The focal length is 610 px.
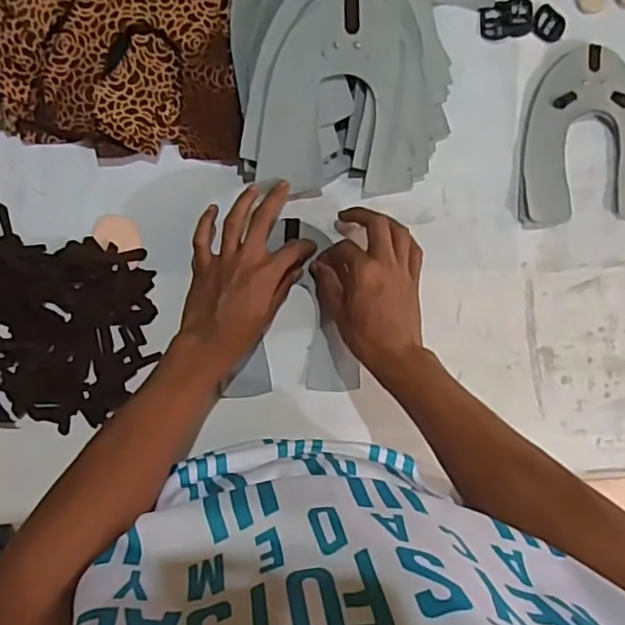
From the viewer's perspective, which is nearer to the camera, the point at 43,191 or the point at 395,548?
the point at 395,548

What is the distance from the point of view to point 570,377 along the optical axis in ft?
2.169

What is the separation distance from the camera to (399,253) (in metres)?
0.541

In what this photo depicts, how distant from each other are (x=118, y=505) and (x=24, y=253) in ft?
0.948

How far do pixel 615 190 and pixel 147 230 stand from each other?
0.478 meters

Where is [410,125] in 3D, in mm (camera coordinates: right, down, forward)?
(88, -171, 582)

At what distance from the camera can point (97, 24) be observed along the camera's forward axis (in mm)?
514

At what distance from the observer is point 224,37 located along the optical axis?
0.550 m

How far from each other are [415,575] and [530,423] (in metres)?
0.432

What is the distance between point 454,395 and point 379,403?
0.155 meters

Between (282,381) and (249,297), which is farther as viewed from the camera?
(282,381)

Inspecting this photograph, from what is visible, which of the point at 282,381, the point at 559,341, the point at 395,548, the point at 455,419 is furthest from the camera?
the point at 559,341

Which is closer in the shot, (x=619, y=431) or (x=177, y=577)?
(x=177, y=577)

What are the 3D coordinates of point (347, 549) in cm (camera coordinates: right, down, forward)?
(1.6, 10.9, 28.0)

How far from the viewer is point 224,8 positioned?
559mm

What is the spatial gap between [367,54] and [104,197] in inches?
10.47

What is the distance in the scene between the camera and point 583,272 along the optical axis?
0.666 m

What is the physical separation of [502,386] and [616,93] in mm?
310

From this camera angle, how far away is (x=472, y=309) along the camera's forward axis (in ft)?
2.102

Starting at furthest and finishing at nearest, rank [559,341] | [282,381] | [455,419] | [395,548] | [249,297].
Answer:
[559,341] > [282,381] > [249,297] > [455,419] > [395,548]

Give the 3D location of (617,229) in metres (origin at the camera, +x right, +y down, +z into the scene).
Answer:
(0.312, -0.084, 0.671)

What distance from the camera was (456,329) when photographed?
637 millimetres

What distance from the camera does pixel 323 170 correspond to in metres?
0.580
